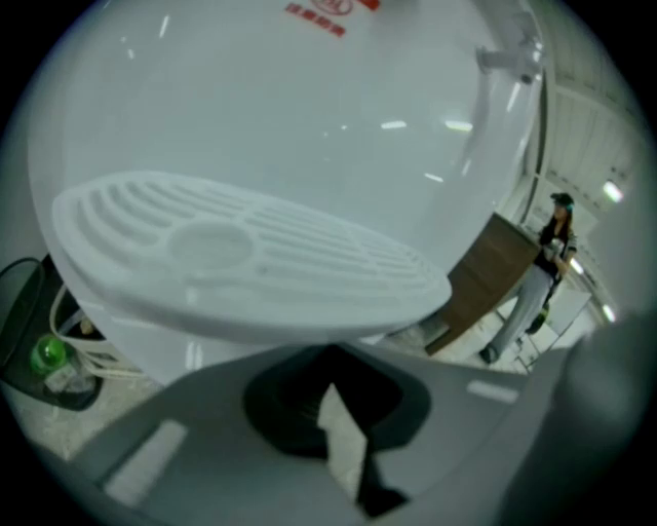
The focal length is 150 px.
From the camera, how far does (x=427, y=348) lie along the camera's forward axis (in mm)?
706

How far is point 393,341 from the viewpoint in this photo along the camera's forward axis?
673 millimetres

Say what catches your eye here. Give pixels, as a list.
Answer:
- drip tray (246,252)
- person (543,266)

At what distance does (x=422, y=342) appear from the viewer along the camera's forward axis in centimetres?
74.0

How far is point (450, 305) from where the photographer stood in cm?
62.7
